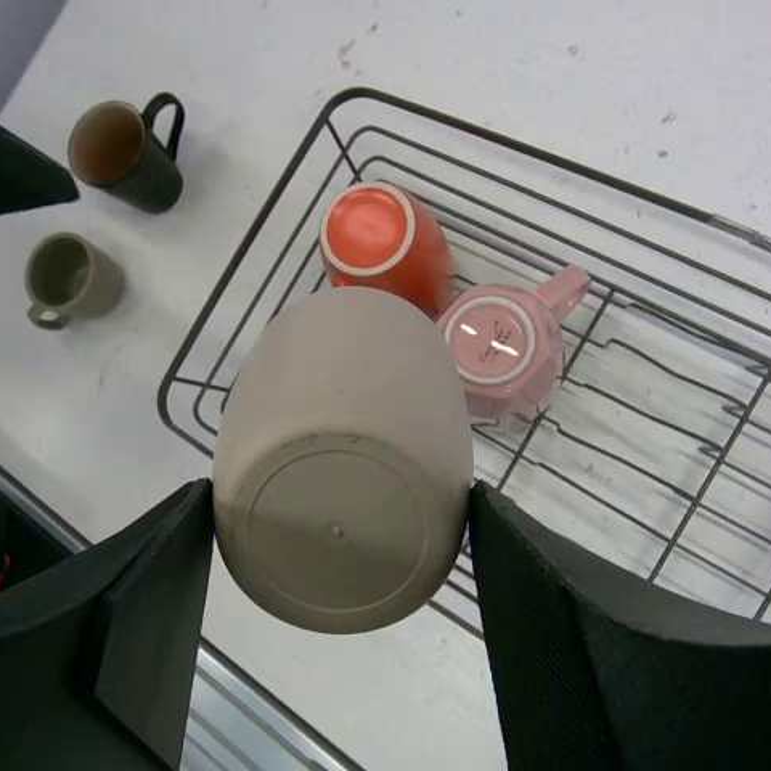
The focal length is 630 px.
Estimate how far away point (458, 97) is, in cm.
50.0
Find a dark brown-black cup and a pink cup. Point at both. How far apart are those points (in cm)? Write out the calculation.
Dark brown-black cup: at (114, 151), depth ≈ 51.0 cm
Pink cup: at (503, 333), depth ≈ 33.3 cm
Difference across the image ≈ 31.7 cm
Depth difference = 51.0 - 33.3 = 17.7 cm
Distance = √(difference across the image² + depth difference²) = √(31.7² + 17.7²) = 36.3 cm
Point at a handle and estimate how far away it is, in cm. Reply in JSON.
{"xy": [161, 100], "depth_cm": 48.6}
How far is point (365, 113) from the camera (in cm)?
51.8
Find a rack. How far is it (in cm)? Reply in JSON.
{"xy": [686, 453], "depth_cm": 42.4}
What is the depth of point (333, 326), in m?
0.152
